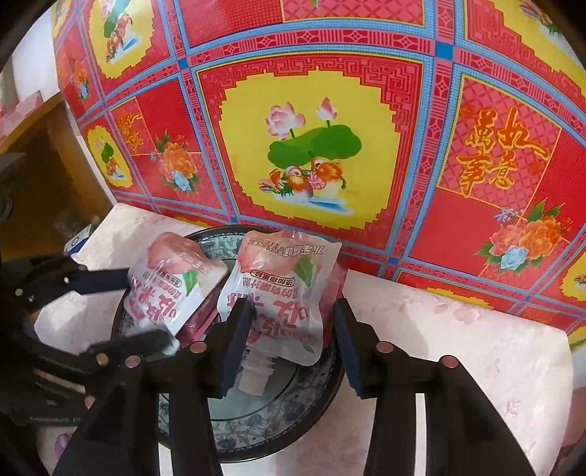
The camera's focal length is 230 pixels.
1. Please report the distance between the lens and the surface at (329, 311). (Unit: m) Roughly is fine. Leave out the unit.
0.11
2. How far back from the lens is the surface at (180, 162) (m)? Roughly is fine. Leave out the unit.
0.18
3. The surface at (176, 244): more than 0.2 m from the lens or not?
No.
4. Now find how far the surface at (180, 162) is from the surface at (176, 244). (Unit: m) Roughly is fine. Leave out the unit.
0.08
5. Tell me how far into the scene the surface at (299, 124) sits, measured from the camera. (Unit: m) Roughly is fine. Leave out the unit.
0.12
6. How far into the scene is the surface at (227, 423), counting from the camera (m)? Roughly is fine. Leave out the unit.
0.10
7. Estimate the distance between the camera and the surface at (294, 111). (Unit: m) Roughly is fine. Leave out the unit.
0.11
